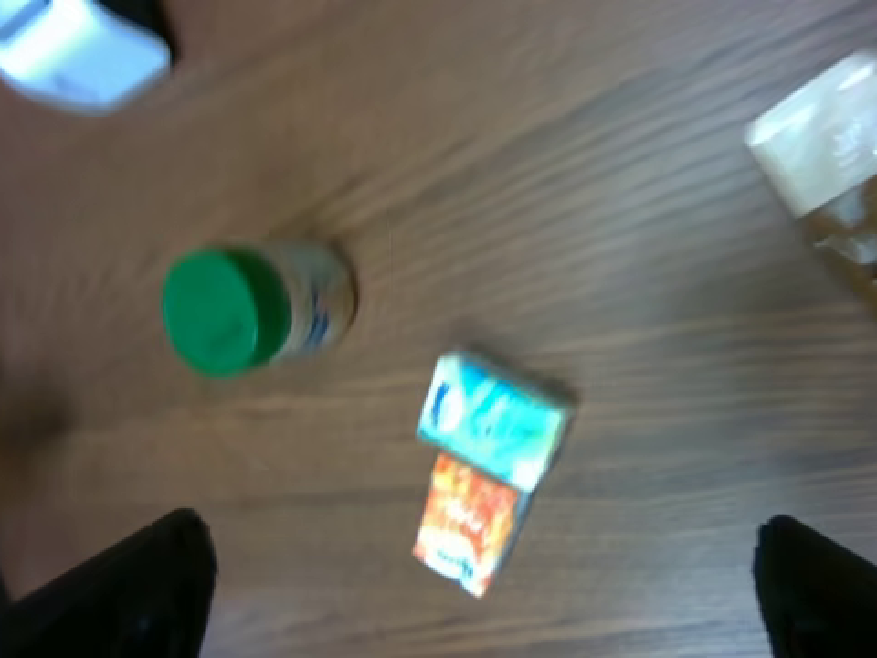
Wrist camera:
[INFO] fingertip-to-white scanner lateral offset: 10 inches left.
[INFO] remaining gripper advance to the green-lidded jar: 8 inches.
[INFO] the white scanner up/down offset (gripper frame): 3 inches up.
[INFO] finger-to-teal packet at (496,421) gap: 8 inches.
[INFO] the green-lidded jar lateral offset from jaws: 5 inches left.
[INFO] jaw tips to the white scanner forward along the gripper's axis: 12 inches.
